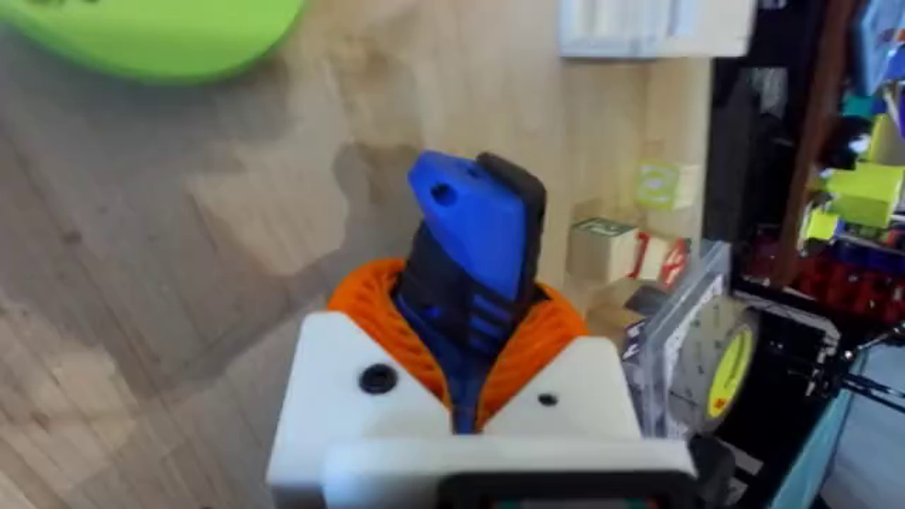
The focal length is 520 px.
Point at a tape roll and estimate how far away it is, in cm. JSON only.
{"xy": [721, 340], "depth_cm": 38.6}
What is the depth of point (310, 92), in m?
0.180
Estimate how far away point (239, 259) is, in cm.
17.7
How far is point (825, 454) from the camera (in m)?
2.008
